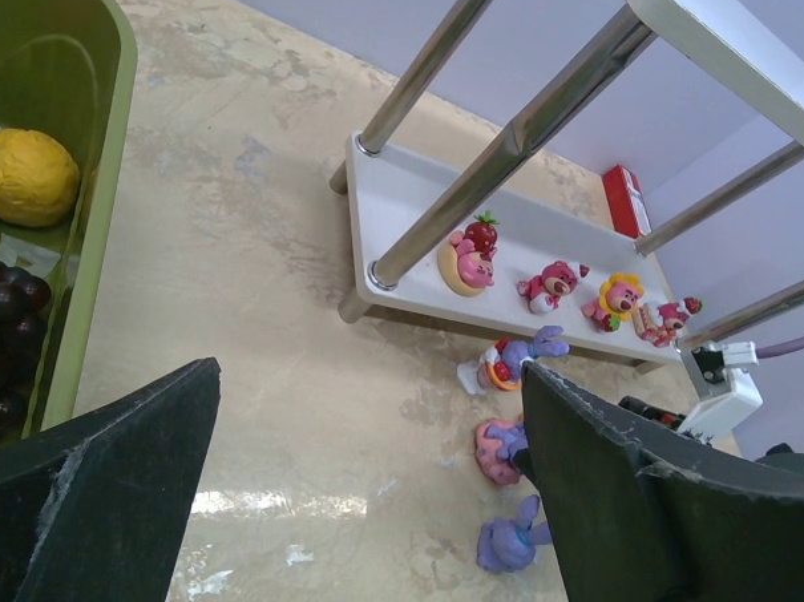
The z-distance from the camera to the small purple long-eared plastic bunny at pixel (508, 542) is 0.407 m.
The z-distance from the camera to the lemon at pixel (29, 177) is 0.315 m.
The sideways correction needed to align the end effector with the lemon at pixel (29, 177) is 0.216 m left.
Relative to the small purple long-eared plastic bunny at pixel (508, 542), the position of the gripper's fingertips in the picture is higher.
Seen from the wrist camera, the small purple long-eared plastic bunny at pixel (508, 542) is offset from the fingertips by 0.097 m right.
